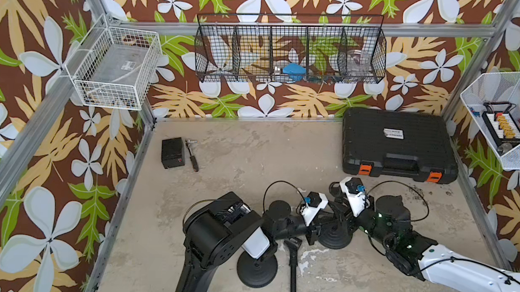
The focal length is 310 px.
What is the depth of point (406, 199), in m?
1.01
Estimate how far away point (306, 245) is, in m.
0.91
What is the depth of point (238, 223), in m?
0.57
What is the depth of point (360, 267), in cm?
87.1
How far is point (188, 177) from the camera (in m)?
1.06
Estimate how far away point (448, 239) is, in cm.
92.7
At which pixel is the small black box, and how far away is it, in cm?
(172, 153), 107.7 cm
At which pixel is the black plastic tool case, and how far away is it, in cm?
(394, 140), 107.4 cm
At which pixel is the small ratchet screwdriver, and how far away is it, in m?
(189, 143), 1.134 m
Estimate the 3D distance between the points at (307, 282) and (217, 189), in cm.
41.2
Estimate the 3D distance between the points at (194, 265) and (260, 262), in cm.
23.9
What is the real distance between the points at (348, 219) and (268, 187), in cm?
20.9
